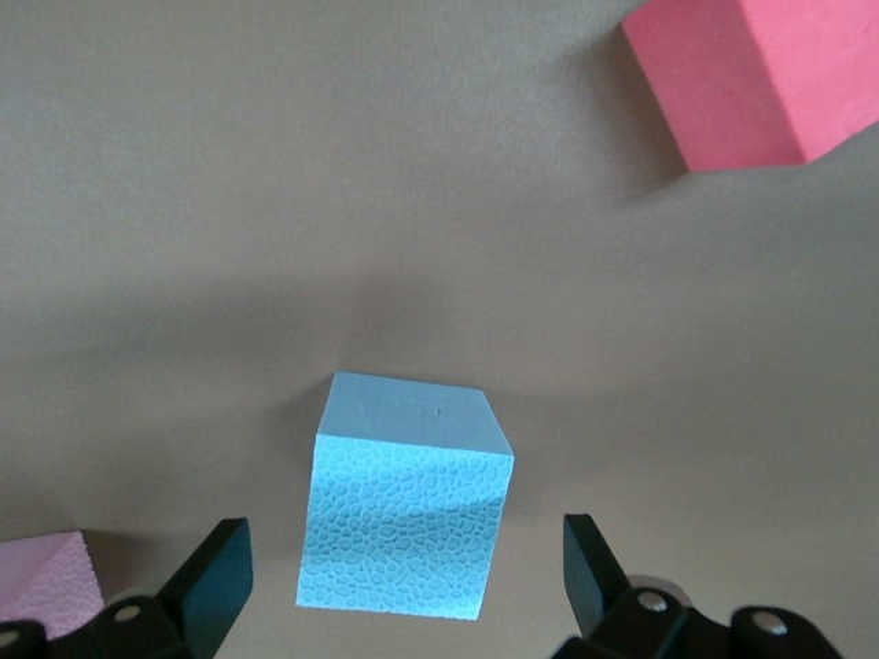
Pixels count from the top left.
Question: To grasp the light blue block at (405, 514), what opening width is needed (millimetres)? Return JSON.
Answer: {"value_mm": 58}

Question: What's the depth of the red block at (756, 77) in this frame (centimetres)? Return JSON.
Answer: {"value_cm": 14.6}

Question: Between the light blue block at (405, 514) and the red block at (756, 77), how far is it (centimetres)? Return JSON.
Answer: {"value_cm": 15.9}

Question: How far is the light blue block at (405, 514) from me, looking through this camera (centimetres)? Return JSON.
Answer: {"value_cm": 15.9}

